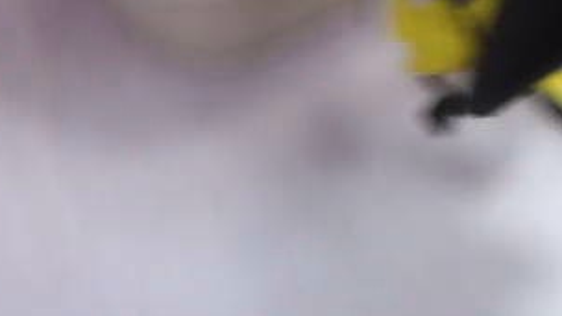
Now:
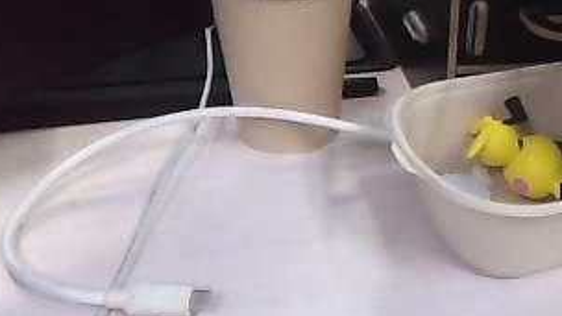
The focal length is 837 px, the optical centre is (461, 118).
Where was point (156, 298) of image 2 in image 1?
out of view
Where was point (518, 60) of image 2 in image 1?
out of view
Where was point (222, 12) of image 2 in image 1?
out of view
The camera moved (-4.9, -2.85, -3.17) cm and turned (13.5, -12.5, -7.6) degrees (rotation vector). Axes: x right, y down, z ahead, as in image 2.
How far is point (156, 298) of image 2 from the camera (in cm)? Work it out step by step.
Match in image 1: out of view, so can't triangulate
Depth by eye ≈ 32.4 cm
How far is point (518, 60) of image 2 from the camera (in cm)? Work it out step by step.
Match in image 1: out of view, so can't triangulate
Depth by eye ≈ 43.1 cm
